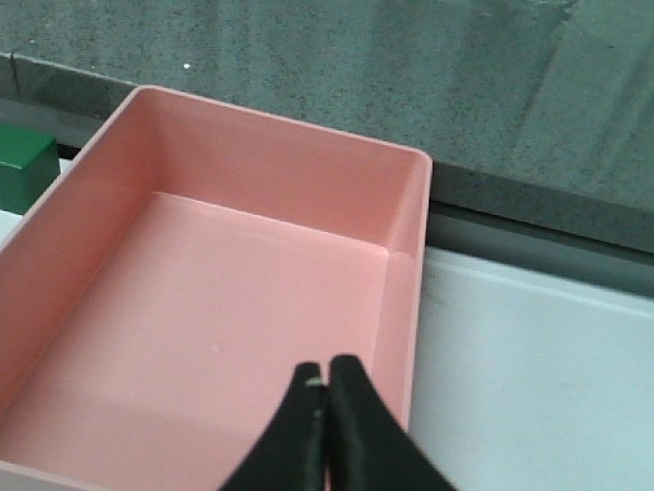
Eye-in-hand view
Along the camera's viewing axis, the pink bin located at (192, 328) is 45.7 cm out.
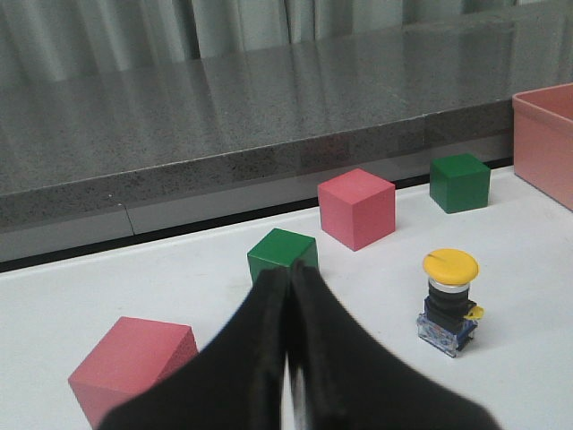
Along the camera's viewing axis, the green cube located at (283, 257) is 39.6 cm out.
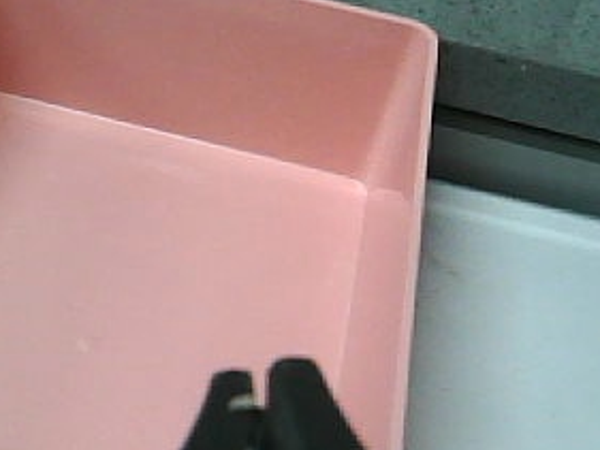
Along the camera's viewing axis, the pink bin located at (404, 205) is 43.5 cm out.
